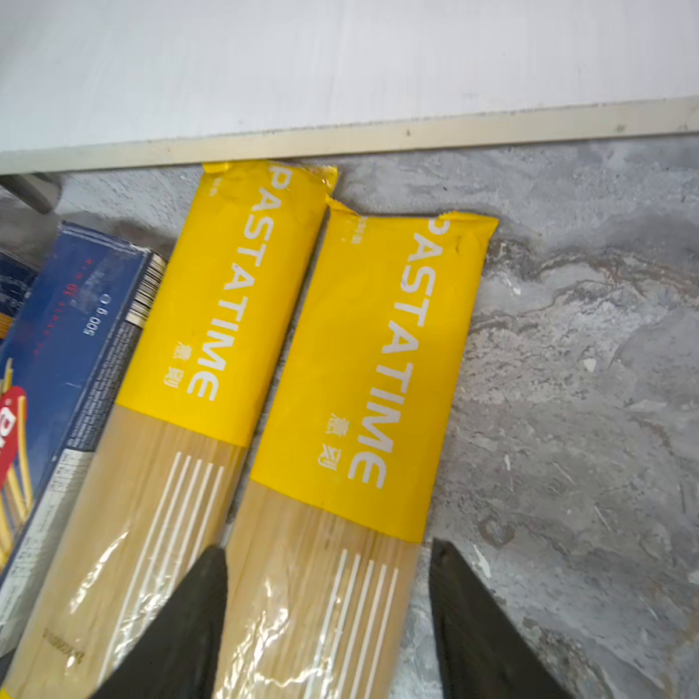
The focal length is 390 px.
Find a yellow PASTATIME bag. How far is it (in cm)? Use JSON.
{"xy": [207, 353], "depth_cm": 20.2}
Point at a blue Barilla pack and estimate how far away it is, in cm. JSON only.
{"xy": [9, 476], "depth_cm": 19.5}
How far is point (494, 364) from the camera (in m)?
0.195
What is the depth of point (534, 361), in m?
0.192
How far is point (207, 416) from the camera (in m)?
0.194
